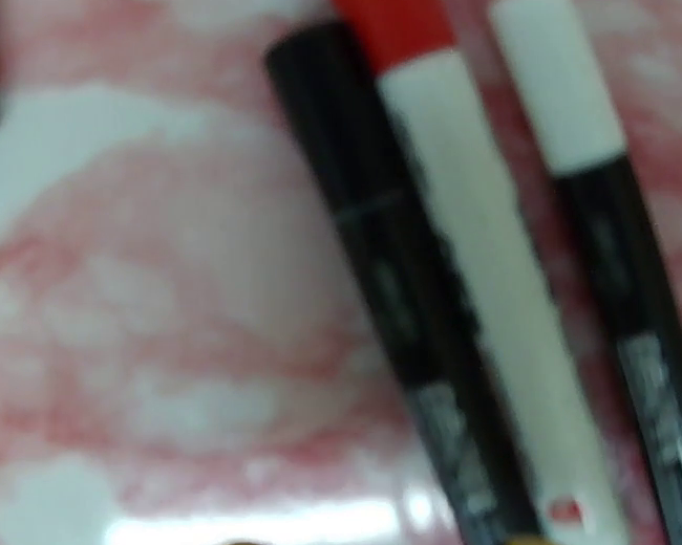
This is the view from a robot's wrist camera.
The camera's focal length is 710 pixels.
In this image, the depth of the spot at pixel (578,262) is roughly 5 in.
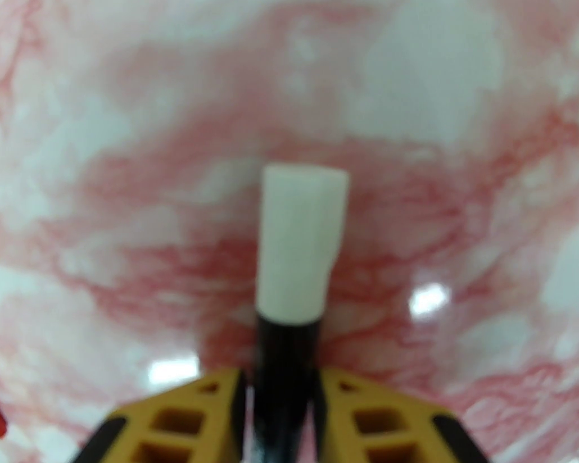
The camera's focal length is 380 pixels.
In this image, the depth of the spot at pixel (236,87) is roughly 3 in.
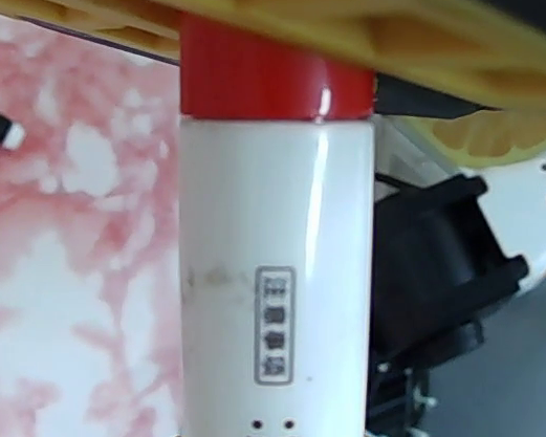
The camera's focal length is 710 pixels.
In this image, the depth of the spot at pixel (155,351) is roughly 14 in.
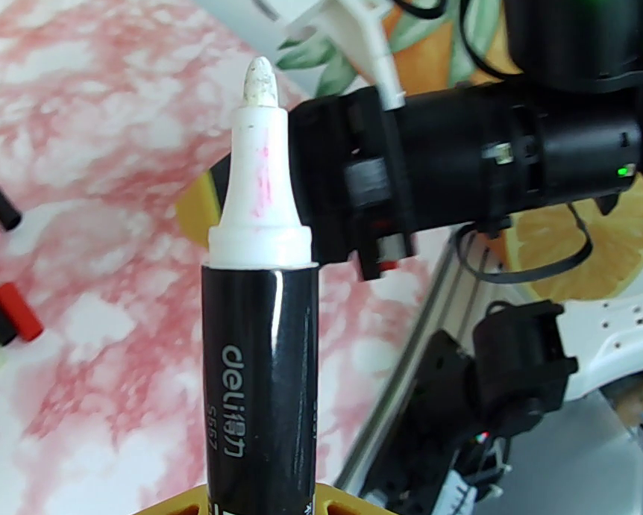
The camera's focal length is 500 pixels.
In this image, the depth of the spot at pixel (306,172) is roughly 7 in.
